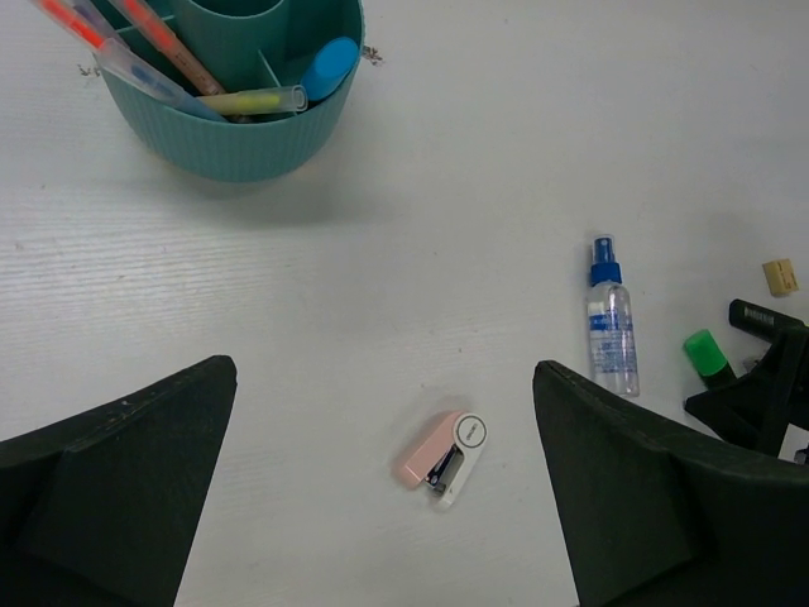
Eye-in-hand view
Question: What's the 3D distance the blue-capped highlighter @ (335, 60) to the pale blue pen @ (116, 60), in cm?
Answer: 9.8 cm.

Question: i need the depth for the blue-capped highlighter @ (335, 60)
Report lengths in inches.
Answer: 9.2 in.

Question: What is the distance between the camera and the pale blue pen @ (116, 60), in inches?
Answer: 8.7 in.

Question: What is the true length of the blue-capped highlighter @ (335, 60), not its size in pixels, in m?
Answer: 0.036 m.

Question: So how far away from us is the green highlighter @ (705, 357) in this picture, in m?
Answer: 0.409 m.

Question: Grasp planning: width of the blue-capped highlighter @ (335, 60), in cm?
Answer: 1.6 cm.

